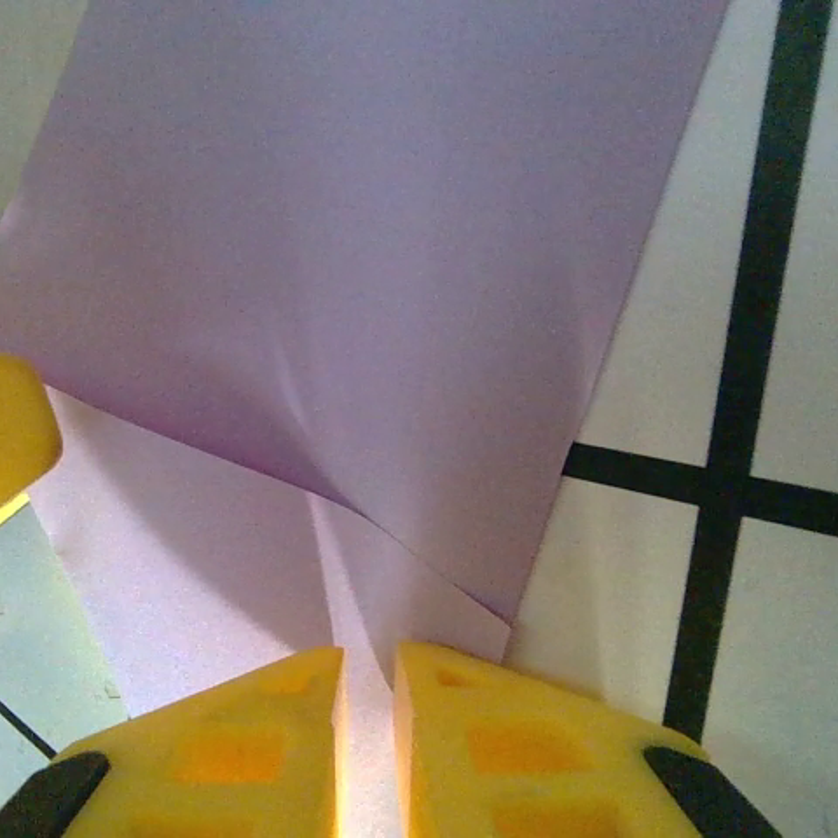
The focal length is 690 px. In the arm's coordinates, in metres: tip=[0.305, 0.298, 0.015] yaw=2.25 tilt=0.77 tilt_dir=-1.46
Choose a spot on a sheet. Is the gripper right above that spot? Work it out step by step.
Sheet: at (374, 245)
Going straight down, the gripper lands at: (388, 670)
Error right in the picture ≈ 0.000 m
Error up in the picture ≈ 0.058 m
Picture right, in the arm's axes = (cos(yaw), sin(yaw)) = (cos(2.25), sin(2.25)) = (-0.628, 0.778)
Picture up, in the arm's axes = (-sin(yaw), cos(yaw)) = (-0.778, -0.628)
Move = error right · picture right + error up · picture up = 0.000 · (-0.628, 0.778) + 0.058 · (-0.778, -0.628) = (-0.045, -0.036) m
New position = tip + move = (0.305, 0.298) + (-0.045, -0.036) = (0.260, 0.262) m
Distance to move = √((-0.045)² + (-0.036)²) = 0.058 m
Lined up (within 0.02 m)? 0.058 ≥ 0.02, so no
